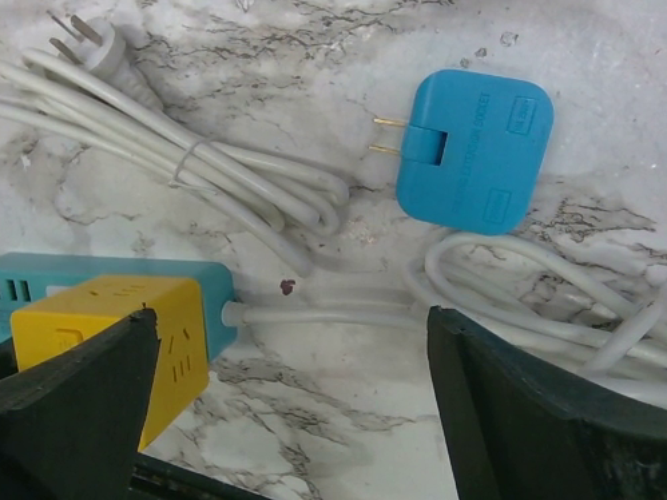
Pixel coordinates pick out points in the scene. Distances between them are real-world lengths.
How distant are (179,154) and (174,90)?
0.049m

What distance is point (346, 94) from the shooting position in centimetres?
24.3

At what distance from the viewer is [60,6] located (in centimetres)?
26.7

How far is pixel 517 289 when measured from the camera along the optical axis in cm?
24.7

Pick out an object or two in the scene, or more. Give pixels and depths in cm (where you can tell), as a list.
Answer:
- blue adapter (475, 153): 22.0 cm
- white cable (193, 149)

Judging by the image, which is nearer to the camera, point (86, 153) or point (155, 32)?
point (155, 32)

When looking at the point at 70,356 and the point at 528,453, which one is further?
the point at 70,356

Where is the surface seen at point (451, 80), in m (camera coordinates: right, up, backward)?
(0.048, 0.069, -0.215)

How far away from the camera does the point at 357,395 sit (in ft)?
0.932

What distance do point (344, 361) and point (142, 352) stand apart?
0.162m

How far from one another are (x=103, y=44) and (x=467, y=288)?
0.205 m

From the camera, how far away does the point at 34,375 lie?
3.73 inches

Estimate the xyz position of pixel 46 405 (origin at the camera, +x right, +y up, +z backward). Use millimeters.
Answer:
(-47, -26, -84)

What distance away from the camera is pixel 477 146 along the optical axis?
0.219m

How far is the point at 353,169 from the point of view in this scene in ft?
0.825

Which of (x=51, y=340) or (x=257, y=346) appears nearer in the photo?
(x=51, y=340)

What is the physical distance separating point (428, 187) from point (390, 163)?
0.088ft

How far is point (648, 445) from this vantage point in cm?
5.3
